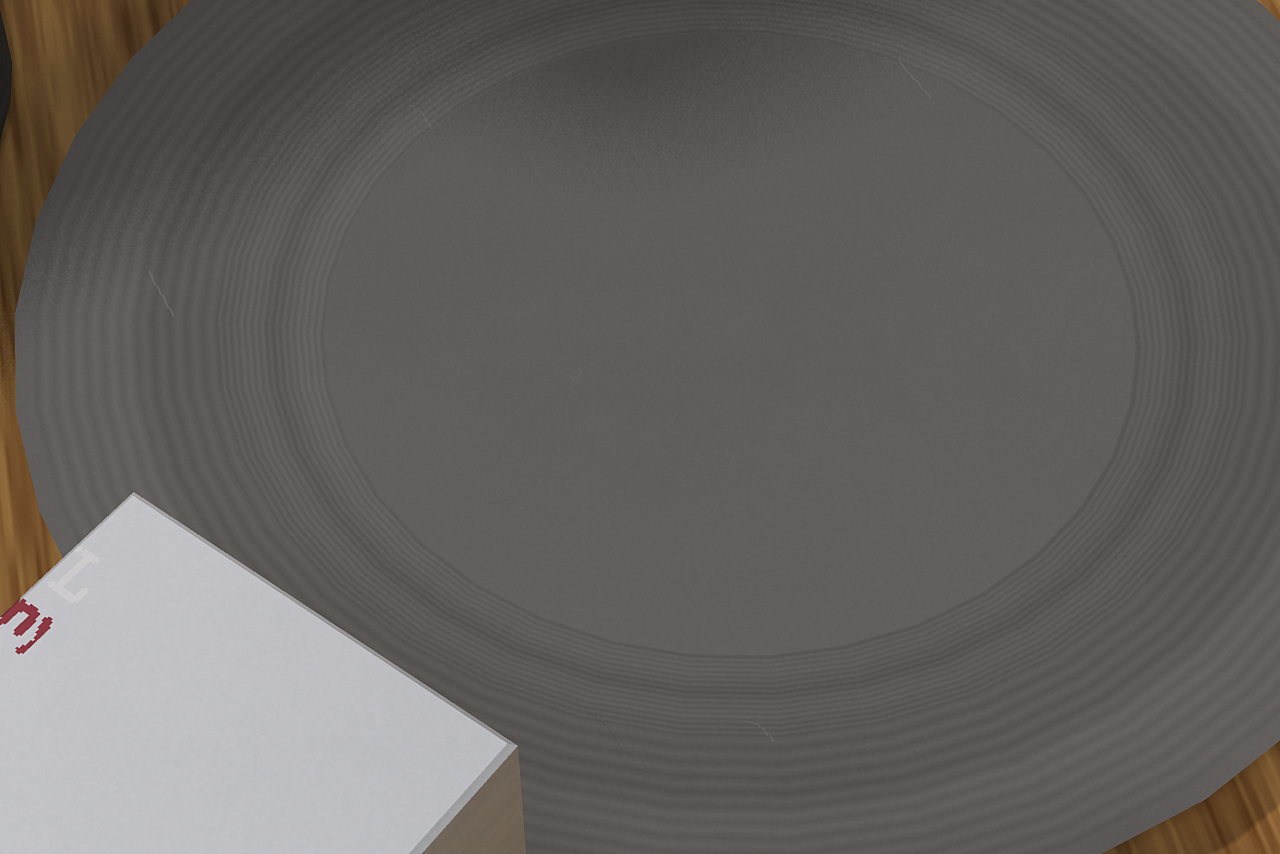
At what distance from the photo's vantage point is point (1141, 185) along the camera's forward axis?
19.53 inches

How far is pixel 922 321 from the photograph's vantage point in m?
0.48

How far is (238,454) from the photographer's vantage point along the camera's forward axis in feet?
1.49

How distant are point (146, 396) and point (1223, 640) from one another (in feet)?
0.63

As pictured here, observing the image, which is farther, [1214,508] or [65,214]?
[65,214]

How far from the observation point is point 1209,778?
16.06 inches

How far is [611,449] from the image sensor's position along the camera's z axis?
461 millimetres

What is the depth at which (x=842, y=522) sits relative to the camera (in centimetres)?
45.1

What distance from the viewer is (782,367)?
1.551ft

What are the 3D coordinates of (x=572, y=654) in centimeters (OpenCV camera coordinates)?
(-1.1, 3.8, 43.2)

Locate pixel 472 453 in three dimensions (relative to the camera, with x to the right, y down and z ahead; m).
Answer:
(-0.030, 0.005, 0.461)

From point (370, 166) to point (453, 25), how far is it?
1.53 inches

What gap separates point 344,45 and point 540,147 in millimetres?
46

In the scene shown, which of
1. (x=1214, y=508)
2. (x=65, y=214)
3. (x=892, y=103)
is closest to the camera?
(x=1214, y=508)

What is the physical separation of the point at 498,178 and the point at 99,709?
0.23 meters

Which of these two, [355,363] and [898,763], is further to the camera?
[355,363]

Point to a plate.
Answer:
[714,389]

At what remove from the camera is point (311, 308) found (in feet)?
1.57
